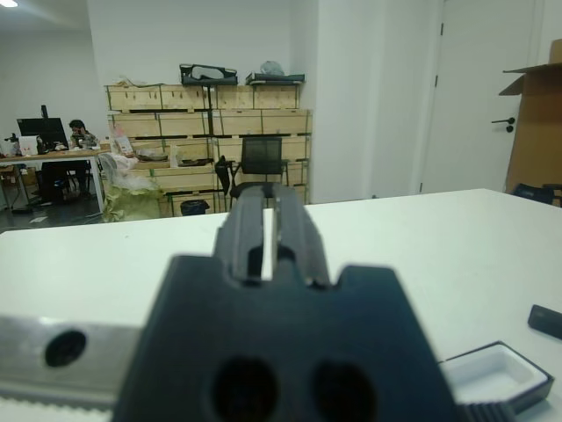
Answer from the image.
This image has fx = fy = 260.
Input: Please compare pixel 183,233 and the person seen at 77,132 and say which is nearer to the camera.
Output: pixel 183,233
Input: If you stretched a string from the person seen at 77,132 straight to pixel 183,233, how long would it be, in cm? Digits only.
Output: 348.4
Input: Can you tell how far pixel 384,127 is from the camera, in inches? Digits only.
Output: 110.3
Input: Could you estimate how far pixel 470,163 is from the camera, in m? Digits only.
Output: 2.300
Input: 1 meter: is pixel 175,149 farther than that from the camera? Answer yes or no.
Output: Yes
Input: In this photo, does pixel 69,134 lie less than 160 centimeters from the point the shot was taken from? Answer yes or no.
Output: No
